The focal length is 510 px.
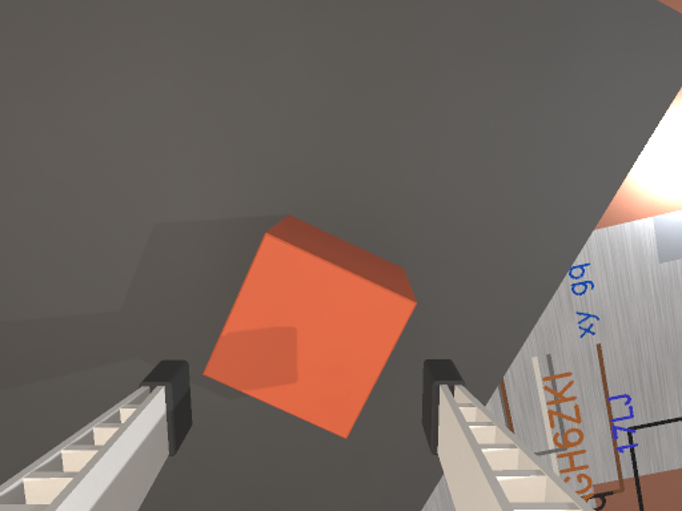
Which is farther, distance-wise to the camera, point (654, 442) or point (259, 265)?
point (654, 442)

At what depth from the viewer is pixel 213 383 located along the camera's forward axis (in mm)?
269

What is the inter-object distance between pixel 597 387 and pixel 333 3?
0.751 feet

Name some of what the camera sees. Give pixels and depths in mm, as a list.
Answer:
- cube (312, 325): 194 mm

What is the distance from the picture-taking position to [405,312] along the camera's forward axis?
0.629 ft

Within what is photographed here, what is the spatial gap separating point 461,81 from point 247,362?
15.8 centimetres

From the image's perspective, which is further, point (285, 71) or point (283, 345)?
point (285, 71)

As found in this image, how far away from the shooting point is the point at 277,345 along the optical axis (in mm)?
196

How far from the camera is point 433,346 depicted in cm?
26.0

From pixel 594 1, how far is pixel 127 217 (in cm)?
24.1

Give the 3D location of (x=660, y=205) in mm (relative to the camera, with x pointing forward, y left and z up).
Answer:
(242, -152, 24)

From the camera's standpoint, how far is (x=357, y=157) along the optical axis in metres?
0.244

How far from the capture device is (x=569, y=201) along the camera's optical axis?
0.243m

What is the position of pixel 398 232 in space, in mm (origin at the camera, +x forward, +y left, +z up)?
(249, -28, 11)

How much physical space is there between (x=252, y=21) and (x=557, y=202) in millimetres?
167

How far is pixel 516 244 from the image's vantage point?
0.814 feet

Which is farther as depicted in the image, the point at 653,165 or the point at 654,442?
the point at 654,442

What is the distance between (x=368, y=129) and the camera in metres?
0.241
